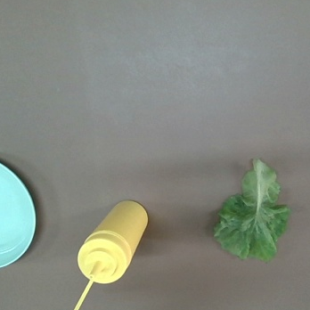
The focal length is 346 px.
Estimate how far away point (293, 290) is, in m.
0.61
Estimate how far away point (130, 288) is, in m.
0.61
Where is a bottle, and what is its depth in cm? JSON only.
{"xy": [115, 242], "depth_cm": 41.5}
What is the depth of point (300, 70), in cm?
51.0
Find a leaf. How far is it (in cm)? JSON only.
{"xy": [253, 218], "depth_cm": 55.4}
